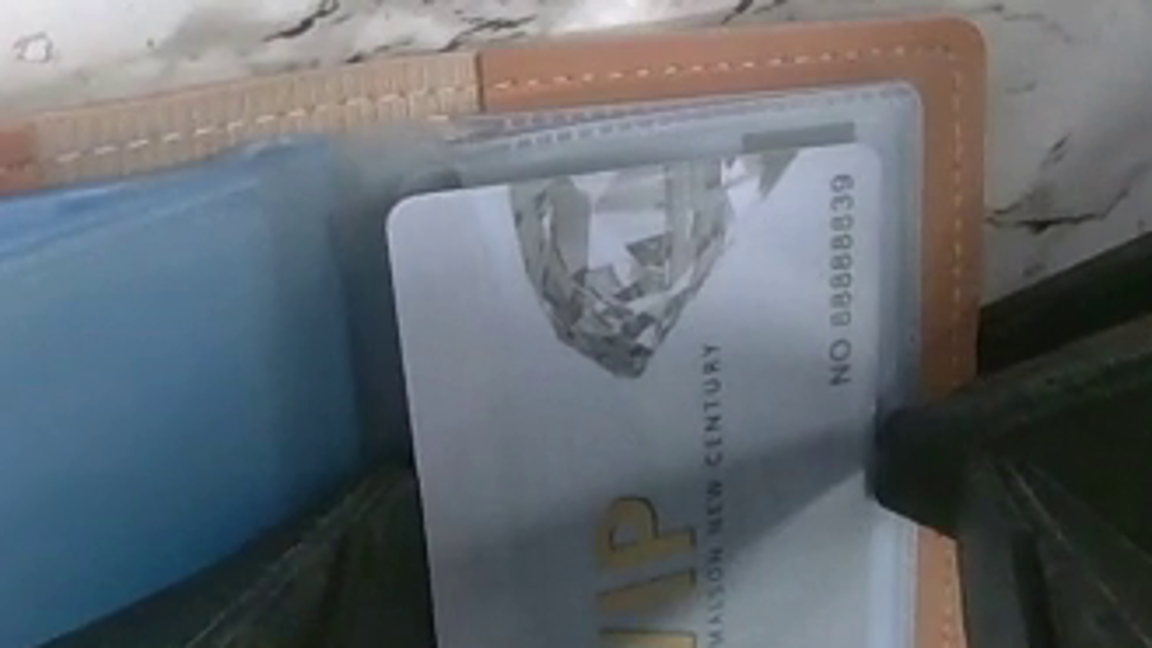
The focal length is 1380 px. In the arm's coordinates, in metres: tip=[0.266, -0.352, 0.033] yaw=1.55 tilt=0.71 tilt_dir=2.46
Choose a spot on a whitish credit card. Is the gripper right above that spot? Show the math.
Whitish credit card: at (646, 345)
Going straight down, the gripper lands at: (677, 472)
Offset right in the picture ≈ -0.004 m
Offset up in the picture ≈ 0.017 m
Picture right, in the arm's axes = (cos(yaw), sin(yaw)) = (cos(1.55), sin(1.55)) = (0.021, 1.000)
Picture up, in the arm's axes = (-sin(yaw), cos(yaw)) = (-1.000, 0.021)
Move = offset right * picture right + offset up * picture up = -0.004 * (0.021, 1.000) + 0.017 * (-1.000, 0.021) = (-0.017, -0.004) m
Target = tip + move = (0.266, -0.352) + (-0.017, -0.004) = (0.249, -0.356) m
Length of the move = sqrt((-0.017)^2 + (-0.004)^2) = 0.017 m
Lined up (within 0.02 m)? 0.017 < 0.02, so yes
